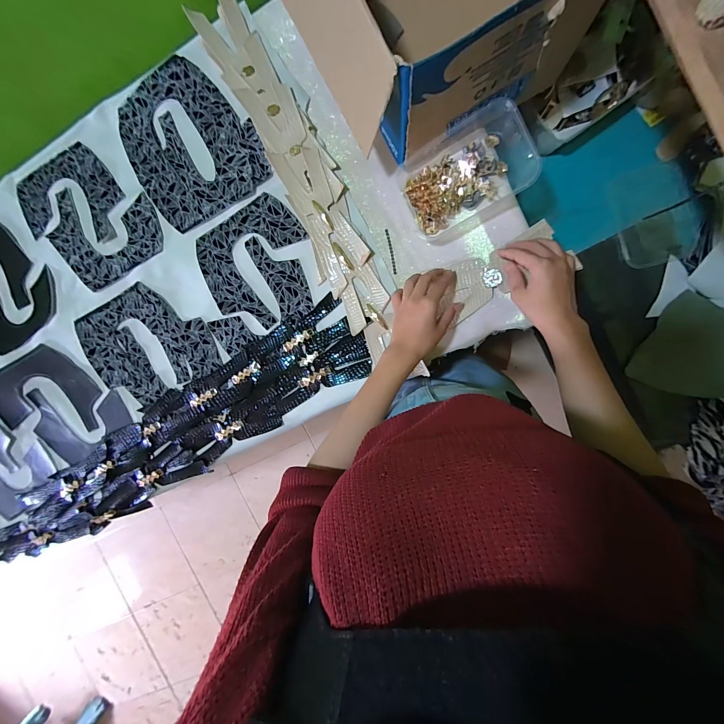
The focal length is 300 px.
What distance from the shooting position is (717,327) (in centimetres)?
51.6

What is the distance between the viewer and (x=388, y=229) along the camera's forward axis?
0.487 meters

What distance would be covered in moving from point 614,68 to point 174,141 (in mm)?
709

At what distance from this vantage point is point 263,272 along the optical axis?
501 mm

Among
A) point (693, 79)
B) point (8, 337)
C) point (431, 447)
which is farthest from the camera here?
point (8, 337)

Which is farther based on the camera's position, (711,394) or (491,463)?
(711,394)

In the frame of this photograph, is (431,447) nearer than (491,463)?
No

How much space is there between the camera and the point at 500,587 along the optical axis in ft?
0.509

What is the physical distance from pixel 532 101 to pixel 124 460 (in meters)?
0.973

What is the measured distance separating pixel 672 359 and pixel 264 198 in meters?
0.777

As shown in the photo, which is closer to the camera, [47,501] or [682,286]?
[682,286]

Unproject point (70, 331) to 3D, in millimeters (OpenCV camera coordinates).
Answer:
(-520, -54, 542)

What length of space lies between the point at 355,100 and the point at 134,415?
2.023 ft

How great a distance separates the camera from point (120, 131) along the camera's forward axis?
1.633ft

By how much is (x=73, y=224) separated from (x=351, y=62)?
519 mm

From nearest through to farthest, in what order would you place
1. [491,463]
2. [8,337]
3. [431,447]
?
[491,463] < [431,447] < [8,337]

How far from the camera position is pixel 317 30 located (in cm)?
36.1

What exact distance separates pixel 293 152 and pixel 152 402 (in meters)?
0.493

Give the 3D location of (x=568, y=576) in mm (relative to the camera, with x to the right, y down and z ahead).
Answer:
(99, 103, 146)

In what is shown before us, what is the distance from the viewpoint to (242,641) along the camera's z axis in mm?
182

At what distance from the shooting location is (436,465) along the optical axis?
0.207m

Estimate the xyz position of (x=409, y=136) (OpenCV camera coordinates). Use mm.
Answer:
(60, -287, 387)

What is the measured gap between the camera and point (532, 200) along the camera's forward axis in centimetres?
58.2
